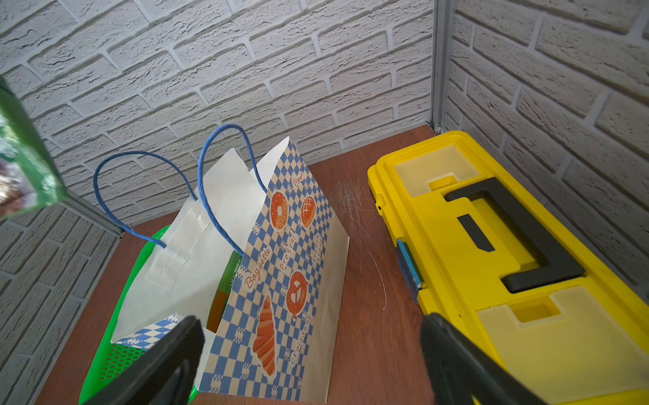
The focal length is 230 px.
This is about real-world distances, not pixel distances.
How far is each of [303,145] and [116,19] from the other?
48.6cm

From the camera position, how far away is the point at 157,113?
2.004ft

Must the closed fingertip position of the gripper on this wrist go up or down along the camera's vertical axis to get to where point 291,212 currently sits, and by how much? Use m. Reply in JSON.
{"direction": "up", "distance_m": 0.034}

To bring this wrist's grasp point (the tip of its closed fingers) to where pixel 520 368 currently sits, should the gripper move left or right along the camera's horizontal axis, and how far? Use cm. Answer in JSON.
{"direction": "right", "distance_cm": 17.1}

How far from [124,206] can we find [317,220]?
825 mm

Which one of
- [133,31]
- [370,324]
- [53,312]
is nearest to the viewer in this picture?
[370,324]

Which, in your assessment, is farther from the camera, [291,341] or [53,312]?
[53,312]

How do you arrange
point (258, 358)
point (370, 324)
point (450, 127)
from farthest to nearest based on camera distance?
point (450, 127), point (370, 324), point (258, 358)

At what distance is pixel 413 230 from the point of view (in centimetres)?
28.8

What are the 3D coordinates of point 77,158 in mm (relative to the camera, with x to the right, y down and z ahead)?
(-712, -115, 682)

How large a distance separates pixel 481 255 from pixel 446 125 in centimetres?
50.1

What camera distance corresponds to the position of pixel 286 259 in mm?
300

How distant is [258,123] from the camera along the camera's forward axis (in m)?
0.655

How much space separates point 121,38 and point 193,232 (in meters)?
0.475

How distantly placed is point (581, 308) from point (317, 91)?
1.936ft

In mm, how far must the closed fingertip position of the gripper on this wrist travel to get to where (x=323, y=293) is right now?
293

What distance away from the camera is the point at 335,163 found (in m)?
0.682

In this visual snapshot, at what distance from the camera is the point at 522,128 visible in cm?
39.0

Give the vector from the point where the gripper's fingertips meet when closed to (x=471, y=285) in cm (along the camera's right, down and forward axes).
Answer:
(16.0, 3.1, 13.7)

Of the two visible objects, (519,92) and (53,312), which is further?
(53,312)

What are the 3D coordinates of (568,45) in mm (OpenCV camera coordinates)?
(315, -178, 282)

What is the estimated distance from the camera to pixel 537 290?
8.45 inches

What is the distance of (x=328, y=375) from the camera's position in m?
0.371

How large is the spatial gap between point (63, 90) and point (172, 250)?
1.922ft

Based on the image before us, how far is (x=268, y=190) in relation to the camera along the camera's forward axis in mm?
276

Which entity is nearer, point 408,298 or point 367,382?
point 367,382

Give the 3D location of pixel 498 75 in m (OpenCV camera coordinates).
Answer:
(0.330, -0.209, 0.409)
